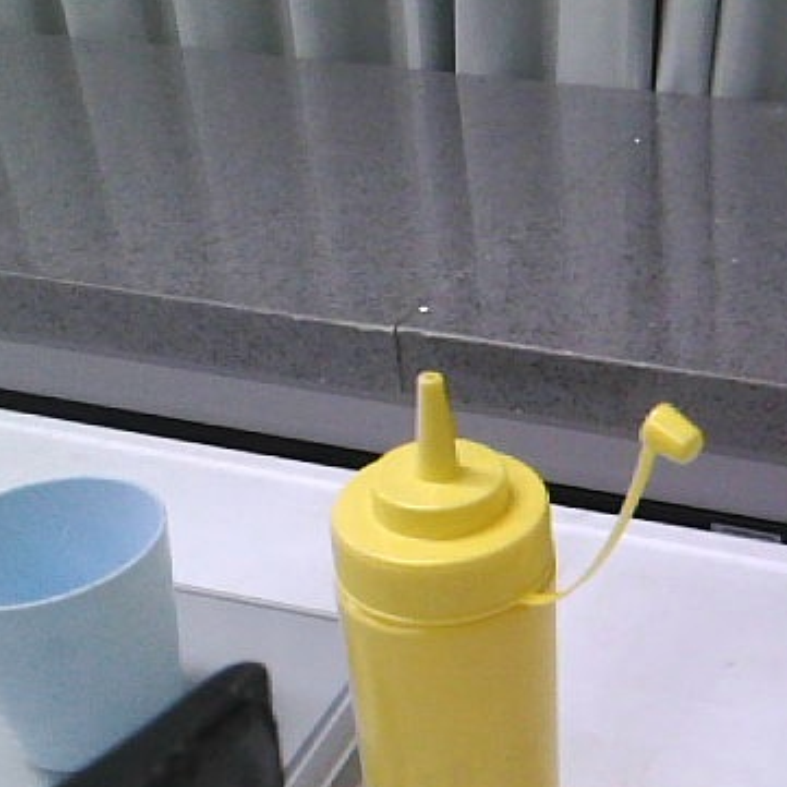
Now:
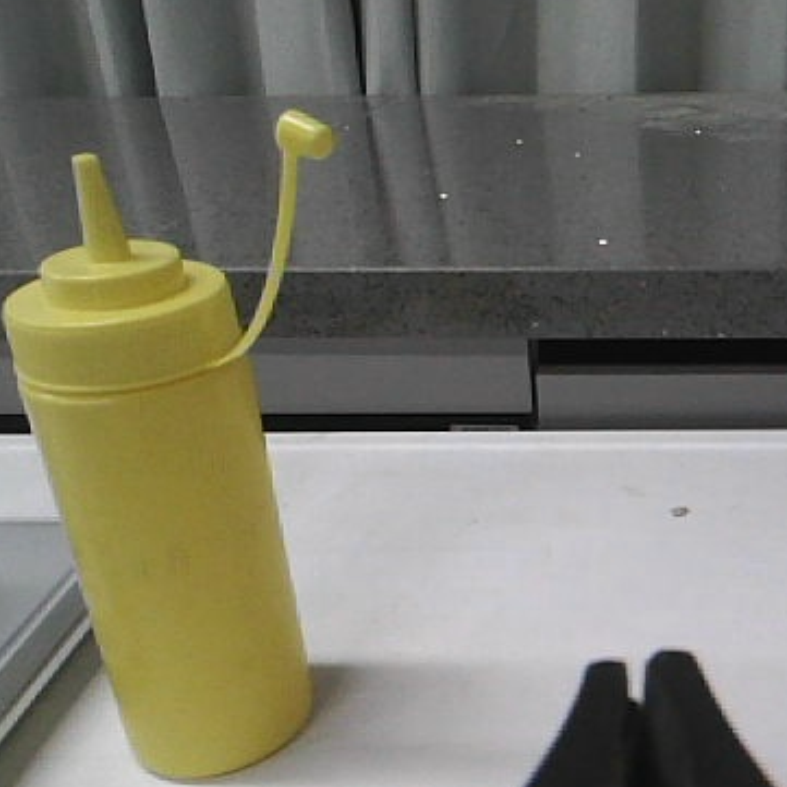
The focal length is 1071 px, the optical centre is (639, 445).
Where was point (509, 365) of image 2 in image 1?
[783, 474]
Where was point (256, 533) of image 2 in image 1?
[539, 759]
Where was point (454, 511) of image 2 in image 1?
[711, 643]
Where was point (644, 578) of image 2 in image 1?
out of view
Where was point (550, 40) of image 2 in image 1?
out of view
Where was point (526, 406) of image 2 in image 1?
out of view
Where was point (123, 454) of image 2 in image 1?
[426, 683]
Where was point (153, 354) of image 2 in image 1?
[471, 595]
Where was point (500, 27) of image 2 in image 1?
out of view
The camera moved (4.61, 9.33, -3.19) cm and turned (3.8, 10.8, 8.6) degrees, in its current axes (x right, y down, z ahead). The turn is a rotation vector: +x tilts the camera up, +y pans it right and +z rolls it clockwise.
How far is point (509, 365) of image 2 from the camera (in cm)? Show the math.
Match in image 1: (783, 474)
Lens distortion: small
Without the rotation = (783, 474) rotated by (-3.8, -10.8, -8.6) degrees = (589, 538)
Shift in y = 538 − 365 = 173 px
Pixels from centre = 538 − 445 = 93 px
Depth = (focal length × move down − pixels from centre × move ahead) ÷ shift = (1071 × 9.33 − 93 × (-3.19)) ÷ 173 = (9992.43 − (-296.67)) ÷ 173 = 10289.1 ÷ 173 = 59.5 cm
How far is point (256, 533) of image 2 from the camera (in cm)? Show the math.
Match in image 1: (539, 759)
Lens distortion: small
Without the rotation = (539, 759) rotated by (-3.8, -10.8, -8.6) degrees = (382, 877)
Shift in y = 877 − 533 = 344 px
Pixels from centre = 877 − 445 = 432 px
Depth = (focal length × move down − pixels from centre × move ahead) ÷ shift = (1071 × 9.33 − 432 × (-3.19)) ÷ 344 = (9992.43 − (-1378.08)) ÷ 344 = 11370.51 ÷ 344 = 33.1 cm
